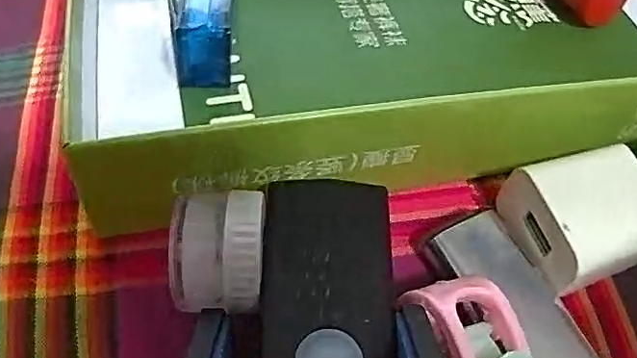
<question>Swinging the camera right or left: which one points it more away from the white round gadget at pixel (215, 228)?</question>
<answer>right</answer>
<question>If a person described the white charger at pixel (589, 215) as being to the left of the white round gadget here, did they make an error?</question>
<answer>yes</answer>
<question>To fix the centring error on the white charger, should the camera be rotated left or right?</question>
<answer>right</answer>
